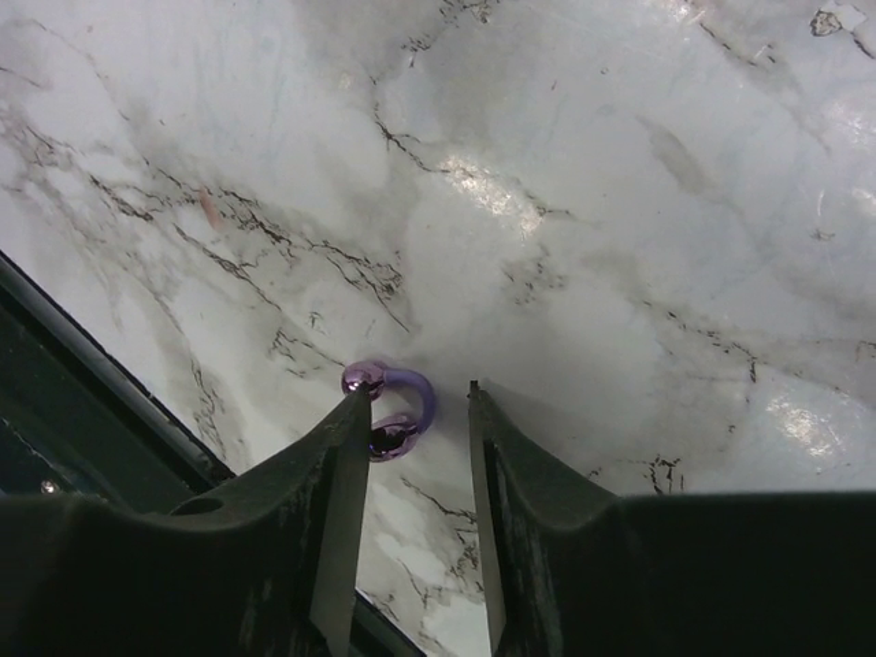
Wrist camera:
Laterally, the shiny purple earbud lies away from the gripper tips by eight millimetres to the left.
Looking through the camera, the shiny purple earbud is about one hundred fifty-seven millimetres away.
